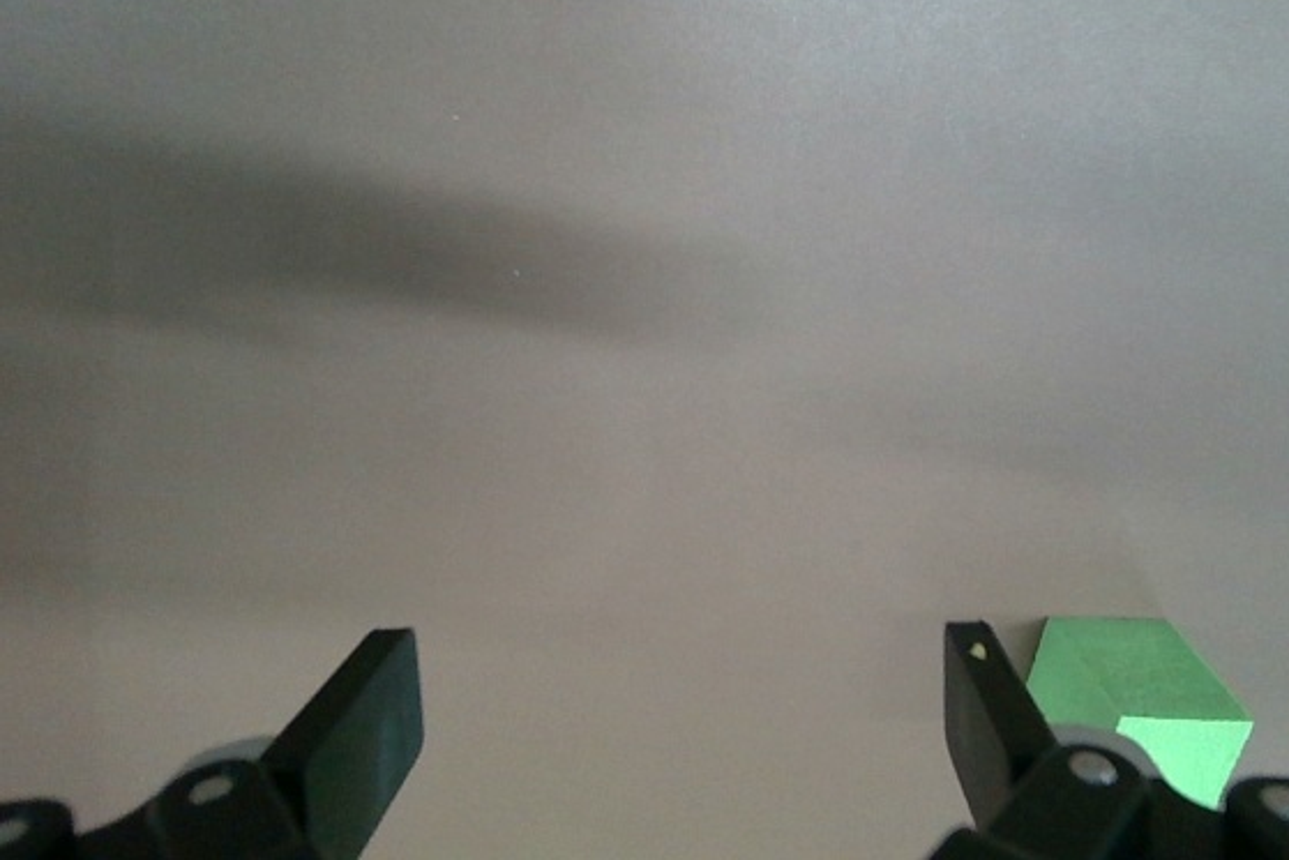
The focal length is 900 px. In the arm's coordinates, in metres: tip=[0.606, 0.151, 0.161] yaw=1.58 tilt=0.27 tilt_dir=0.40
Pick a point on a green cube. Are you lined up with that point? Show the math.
Green cube: pixel (1140, 695)
Where the gripper would land: (657, 314)
Error right in the picture ~ 0.184 m
Error up in the picture ~ -0.159 m
Picture right, in the arm's axes = (cos(yaw), sin(yaw)) = (cos(1.58), sin(1.58)) = (-0.009, 1.000)
Picture up, in the arm's axes = (-sin(yaw), cos(yaw)) = (-1.000, -0.009)
Move = error right * picture right + error up * picture up = 0.184 * (-0.009, 1.000) + (-0.159) * (-1.000, -0.009) = (0.157, 0.185) m
New position = tip + move = (0.606, 0.151) + (0.157, 0.185) = (0.763, 0.336) m
Length of the move = sqrt(0.157**2 + 0.185**2) = 0.243 m
Lined up (within 0.02 m)? 0.243 >= 0.02, so no
